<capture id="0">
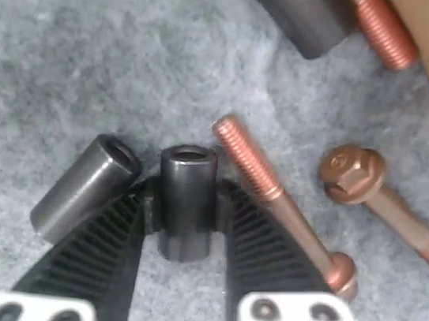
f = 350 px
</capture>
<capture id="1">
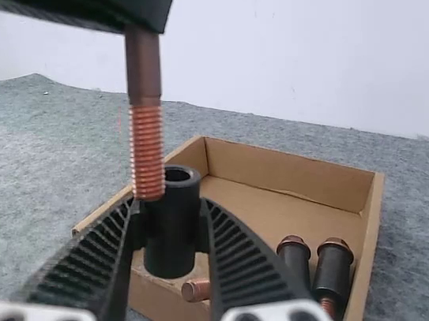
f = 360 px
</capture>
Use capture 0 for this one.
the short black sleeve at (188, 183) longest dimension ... 1.5 inches
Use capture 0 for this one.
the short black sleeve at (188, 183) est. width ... 0.7 inches
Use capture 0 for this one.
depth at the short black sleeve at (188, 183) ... 4.2 inches
